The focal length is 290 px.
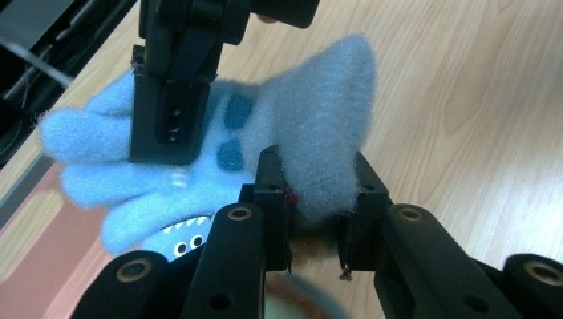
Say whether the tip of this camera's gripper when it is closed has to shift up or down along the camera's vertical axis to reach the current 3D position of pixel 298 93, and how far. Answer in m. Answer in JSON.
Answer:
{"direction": "up", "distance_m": 0.028}

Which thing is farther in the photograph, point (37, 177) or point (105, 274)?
point (37, 177)

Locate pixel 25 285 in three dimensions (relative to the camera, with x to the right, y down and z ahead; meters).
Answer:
(-0.216, 0.106, 0.242)

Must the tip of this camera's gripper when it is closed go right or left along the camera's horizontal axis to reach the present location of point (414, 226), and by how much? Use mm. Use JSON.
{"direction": "right", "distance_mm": 21}

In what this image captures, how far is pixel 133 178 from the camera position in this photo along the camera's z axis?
9.8 cm

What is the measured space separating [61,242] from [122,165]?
0.222 m

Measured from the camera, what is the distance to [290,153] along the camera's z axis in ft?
0.274

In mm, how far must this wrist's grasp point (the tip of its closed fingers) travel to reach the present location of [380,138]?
142

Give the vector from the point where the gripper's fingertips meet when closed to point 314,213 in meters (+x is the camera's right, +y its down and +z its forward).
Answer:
(-0.001, 0.007, -0.034)

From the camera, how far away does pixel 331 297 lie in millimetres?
200

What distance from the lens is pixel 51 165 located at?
22.8 cm

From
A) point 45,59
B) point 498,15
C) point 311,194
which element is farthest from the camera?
point 45,59

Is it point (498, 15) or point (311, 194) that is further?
point (498, 15)

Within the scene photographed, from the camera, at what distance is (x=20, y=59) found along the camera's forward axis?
50.67 inches

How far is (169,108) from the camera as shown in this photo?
82 mm

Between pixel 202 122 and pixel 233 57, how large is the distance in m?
0.262

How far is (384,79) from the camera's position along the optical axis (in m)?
0.255

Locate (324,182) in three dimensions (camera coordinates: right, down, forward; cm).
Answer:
(1.1, 0.6, 7.5)

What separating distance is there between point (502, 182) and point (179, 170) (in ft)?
0.688

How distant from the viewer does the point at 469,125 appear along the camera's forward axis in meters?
0.217

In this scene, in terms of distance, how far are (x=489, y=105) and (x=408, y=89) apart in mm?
60

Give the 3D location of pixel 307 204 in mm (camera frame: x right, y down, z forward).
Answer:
(7, 12, 78)

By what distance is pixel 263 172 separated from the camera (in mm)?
81

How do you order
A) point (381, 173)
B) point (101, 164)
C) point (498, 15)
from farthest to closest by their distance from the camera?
point (498, 15), point (381, 173), point (101, 164)

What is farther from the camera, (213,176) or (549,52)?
(549,52)

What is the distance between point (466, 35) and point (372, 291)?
0.742 ft
